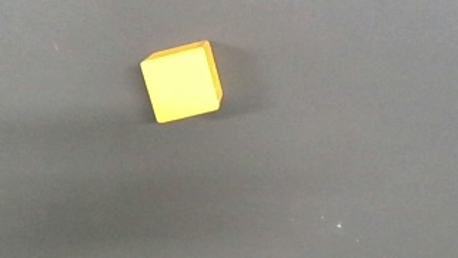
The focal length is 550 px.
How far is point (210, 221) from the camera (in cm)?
50.5
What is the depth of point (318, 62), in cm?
46.3
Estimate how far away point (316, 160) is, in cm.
48.5
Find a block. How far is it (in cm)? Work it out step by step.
Location: (181, 76)
Edges: (148, 90), (217, 73)
Size in the image = sqrt((217 - 148)^2 + (90 - 73)^2) = 71 px
Real size: about 5.4 cm
Distance = focal length * real size / size in the image = 550 * 5.4 / 71 = 41.8 cm
